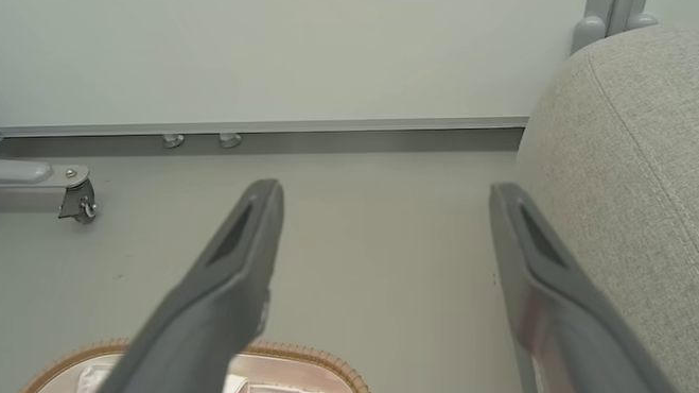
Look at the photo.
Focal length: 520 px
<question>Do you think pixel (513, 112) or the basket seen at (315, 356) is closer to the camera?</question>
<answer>The nearer one is the basket seen at (315, 356).</answer>
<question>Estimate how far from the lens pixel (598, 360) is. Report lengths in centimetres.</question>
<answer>Roughly 6.7 centimetres from the viewpoint.</answer>
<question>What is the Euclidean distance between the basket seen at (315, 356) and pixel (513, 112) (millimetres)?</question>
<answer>~533 millimetres</answer>
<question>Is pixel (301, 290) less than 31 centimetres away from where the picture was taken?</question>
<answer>no</answer>
